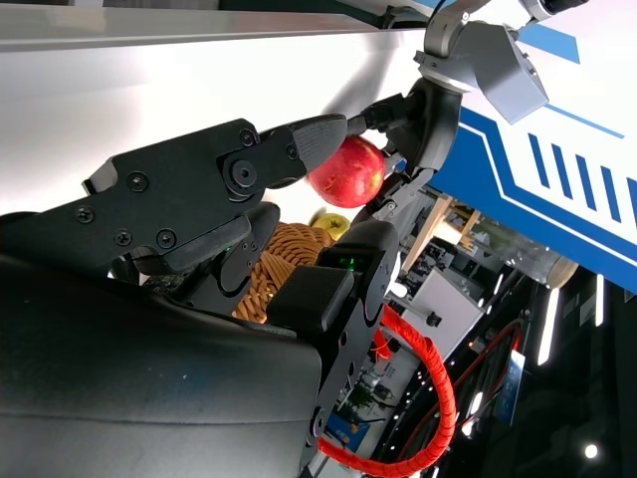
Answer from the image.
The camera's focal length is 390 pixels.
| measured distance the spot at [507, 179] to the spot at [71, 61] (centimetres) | 117.1 |
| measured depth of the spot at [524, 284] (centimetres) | 485.8 |
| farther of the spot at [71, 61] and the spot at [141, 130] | spot at [141, 130] |
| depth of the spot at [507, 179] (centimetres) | 112.3 |
